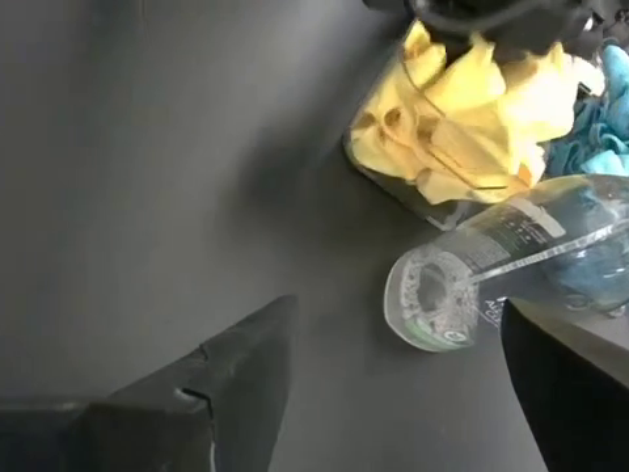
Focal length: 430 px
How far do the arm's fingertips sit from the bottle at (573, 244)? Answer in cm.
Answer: 15.1
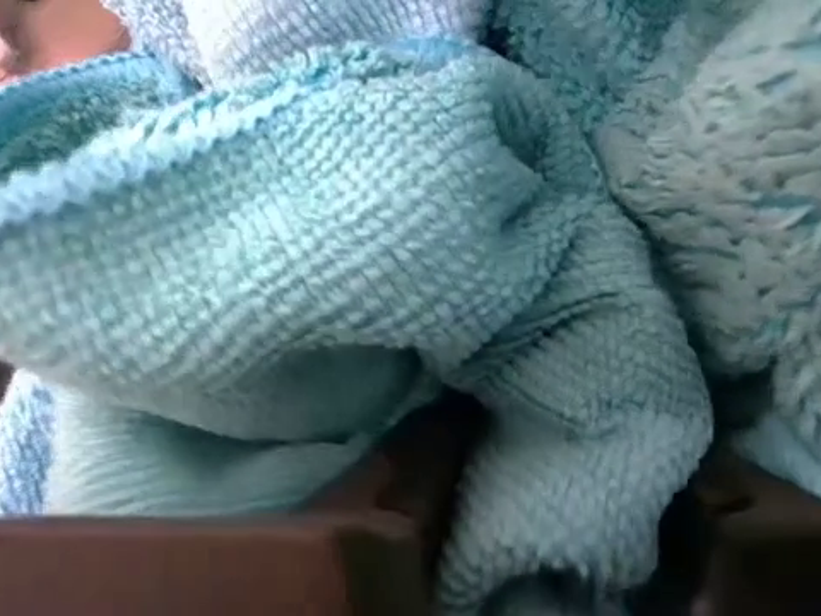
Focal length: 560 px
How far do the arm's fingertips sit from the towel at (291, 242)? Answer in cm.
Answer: 6.0
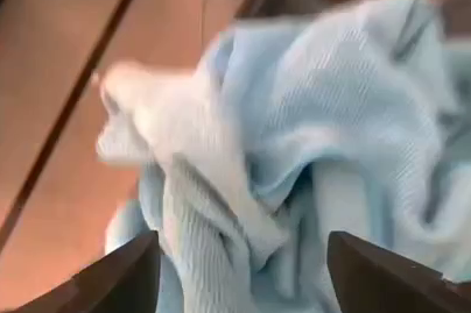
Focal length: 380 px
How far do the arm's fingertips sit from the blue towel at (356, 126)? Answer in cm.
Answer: 8.4
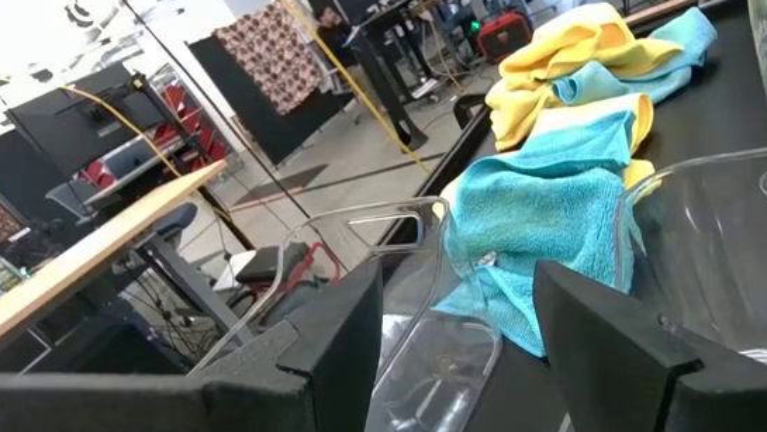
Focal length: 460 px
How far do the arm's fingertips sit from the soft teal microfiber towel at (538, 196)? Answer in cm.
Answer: 24.2
